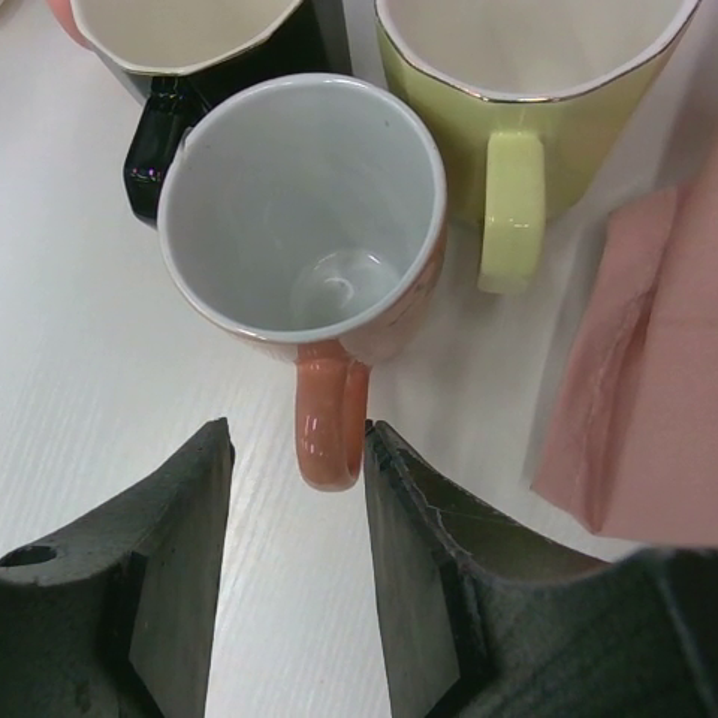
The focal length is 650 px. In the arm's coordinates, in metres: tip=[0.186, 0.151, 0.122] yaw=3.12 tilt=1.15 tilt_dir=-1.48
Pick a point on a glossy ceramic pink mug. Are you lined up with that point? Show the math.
Glossy ceramic pink mug: pixel (302, 201)
Going straight down, the gripper lands at: (326, 451)
Gap right in the image ≈ -0.013 m
Gap up in the image ≈ 0.094 m
Image right, in the arm's axes = (cos(yaw), sin(yaw)) = (cos(3.12), sin(3.12)) = (-1.000, 0.022)
Image up, in the arm's axes = (-sin(yaw), cos(yaw)) = (-0.022, -1.000)
Move = gap right · image right + gap up · image up = -0.013 · (-1.000, 0.022) + 0.094 · (-0.022, -1.000) = (0.011, -0.094) m
Target = tip + move = (0.186, 0.151) + (0.011, -0.094) = (0.197, 0.057) m
Length of the move = √(0.011² + (-0.094)²) = 0.095 m
Lined up (within 0.02 m)? 0.095 ≥ 0.02, so no
